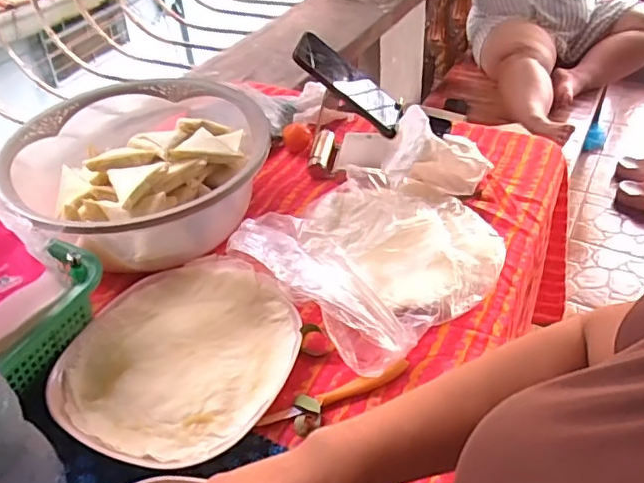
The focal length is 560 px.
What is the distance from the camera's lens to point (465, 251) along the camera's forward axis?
1.974 ft

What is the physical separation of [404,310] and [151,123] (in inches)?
27.58

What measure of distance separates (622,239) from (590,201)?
0.666 ft

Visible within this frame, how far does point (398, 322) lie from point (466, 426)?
16.2 cm

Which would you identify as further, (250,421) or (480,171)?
(480,171)

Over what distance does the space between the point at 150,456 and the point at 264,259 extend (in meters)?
0.20

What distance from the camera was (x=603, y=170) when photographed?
213.0 cm

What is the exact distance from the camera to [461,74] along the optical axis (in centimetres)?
199.8

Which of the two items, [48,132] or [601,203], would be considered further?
[601,203]

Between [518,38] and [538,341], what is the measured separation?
1718mm

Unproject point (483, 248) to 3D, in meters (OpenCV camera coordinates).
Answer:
(0.173, 0.007, 0.605)

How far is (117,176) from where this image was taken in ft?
2.06

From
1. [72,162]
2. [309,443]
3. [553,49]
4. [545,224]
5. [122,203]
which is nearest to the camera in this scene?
[309,443]

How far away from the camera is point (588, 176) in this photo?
211.4cm

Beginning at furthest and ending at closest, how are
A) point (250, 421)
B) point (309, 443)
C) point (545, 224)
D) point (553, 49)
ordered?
point (553, 49) → point (545, 224) → point (250, 421) → point (309, 443)

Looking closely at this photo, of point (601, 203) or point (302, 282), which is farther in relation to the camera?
point (601, 203)

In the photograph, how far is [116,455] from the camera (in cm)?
46.7

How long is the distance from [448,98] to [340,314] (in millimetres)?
1540

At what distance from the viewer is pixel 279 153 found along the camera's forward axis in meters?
0.82

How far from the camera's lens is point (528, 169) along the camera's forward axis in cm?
74.9

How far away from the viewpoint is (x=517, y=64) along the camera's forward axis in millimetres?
1668

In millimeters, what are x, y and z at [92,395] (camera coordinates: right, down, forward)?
(-215, 144, 536)

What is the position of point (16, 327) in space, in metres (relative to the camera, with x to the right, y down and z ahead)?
(-0.270, 0.076, 0.504)
